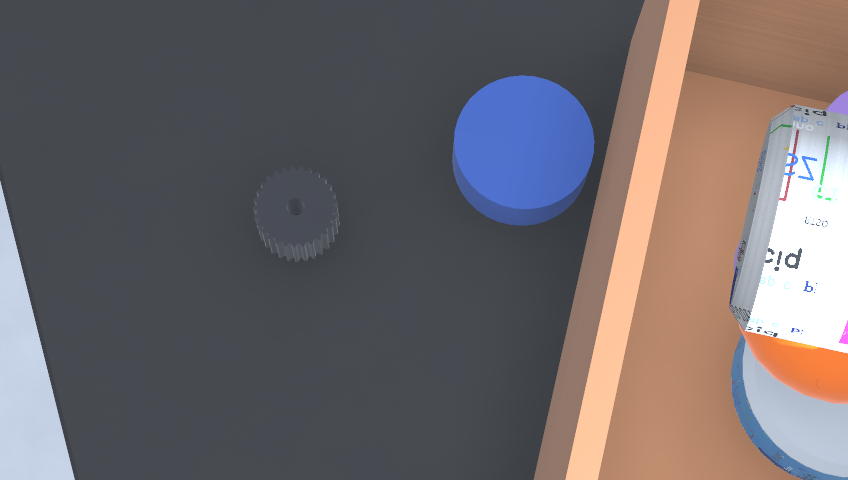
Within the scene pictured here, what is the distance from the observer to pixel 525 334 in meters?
0.764

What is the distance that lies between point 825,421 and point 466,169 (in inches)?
6.97

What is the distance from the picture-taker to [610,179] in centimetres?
68.7

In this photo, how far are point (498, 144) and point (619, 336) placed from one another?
23.2cm

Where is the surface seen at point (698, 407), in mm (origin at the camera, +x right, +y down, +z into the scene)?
(114, 69, 754)

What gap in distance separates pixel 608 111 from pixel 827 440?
0.173 metres

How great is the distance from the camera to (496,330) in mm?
764

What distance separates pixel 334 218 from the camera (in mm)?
751

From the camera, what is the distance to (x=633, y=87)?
0.674 m

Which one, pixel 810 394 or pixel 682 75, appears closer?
pixel 682 75

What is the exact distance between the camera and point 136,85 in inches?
31.12

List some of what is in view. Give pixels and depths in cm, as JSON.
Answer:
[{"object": "gear", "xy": [292, 201], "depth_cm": 75.7}]

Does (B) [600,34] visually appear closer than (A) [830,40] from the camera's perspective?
No

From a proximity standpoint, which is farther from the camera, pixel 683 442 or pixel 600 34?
pixel 600 34

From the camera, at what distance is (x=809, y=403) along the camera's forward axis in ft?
2.360

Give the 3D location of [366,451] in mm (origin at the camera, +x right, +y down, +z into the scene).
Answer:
(-24, 87, 750)

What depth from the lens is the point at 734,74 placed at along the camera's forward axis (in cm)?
78.4

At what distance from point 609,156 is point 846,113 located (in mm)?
96
